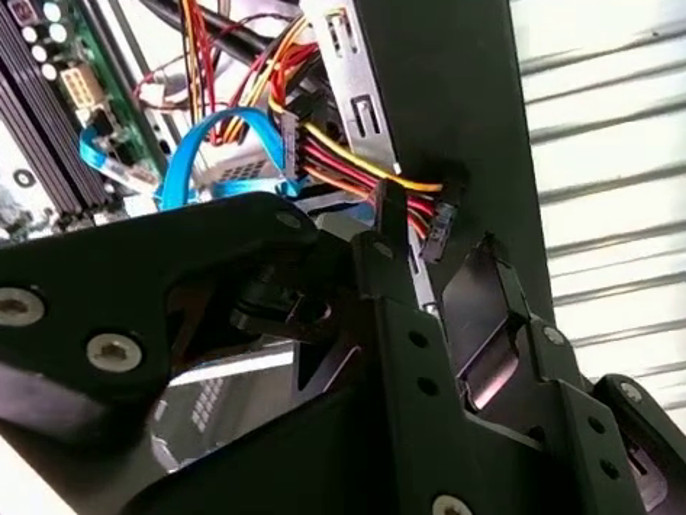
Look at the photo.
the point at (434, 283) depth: 0.179 m
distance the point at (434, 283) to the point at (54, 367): 0.129 m
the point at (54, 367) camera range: 0.066 m
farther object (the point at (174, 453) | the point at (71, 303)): the point at (174, 453)
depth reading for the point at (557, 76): 0.309 m
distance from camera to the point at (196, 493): 0.062 m
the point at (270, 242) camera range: 0.104 m
